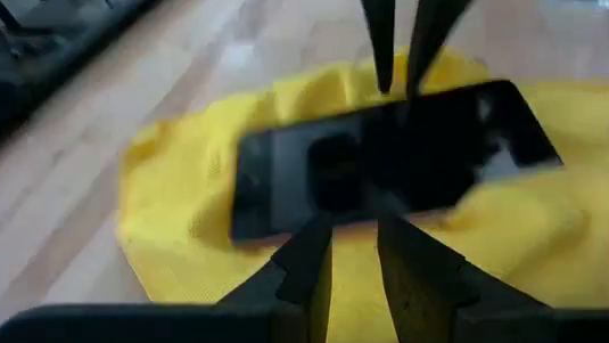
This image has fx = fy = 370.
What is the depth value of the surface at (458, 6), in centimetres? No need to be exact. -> ~14 cm
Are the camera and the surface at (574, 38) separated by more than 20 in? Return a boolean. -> False
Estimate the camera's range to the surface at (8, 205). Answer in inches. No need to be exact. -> ~9 in
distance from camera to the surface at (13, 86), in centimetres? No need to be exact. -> ~31 cm
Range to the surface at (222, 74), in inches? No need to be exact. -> ~11 in
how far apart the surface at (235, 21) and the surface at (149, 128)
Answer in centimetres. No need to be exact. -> ~17 cm
